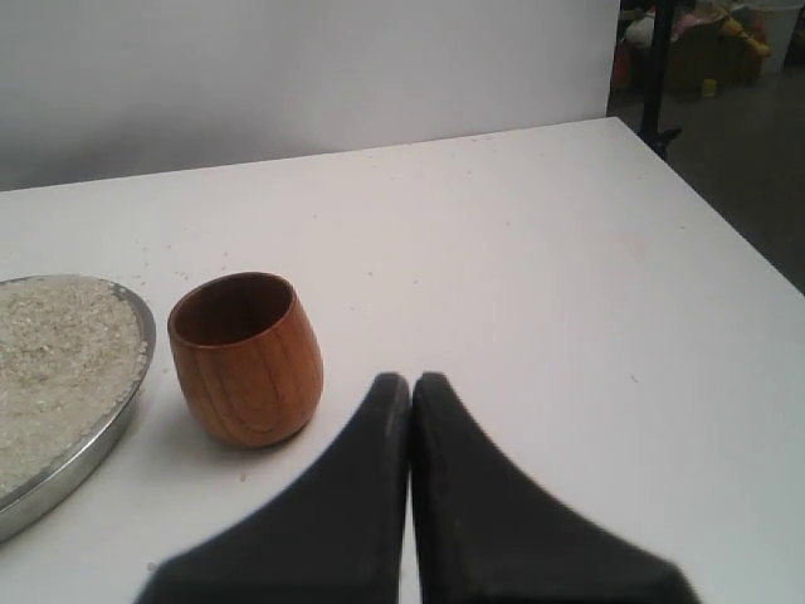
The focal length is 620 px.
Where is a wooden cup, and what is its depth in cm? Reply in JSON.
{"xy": [248, 360], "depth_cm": 30.8}
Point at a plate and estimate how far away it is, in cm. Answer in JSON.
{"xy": [78, 468], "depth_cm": 32.6}
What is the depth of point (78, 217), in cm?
62.0
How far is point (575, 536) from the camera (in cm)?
6.3
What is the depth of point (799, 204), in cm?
191.5
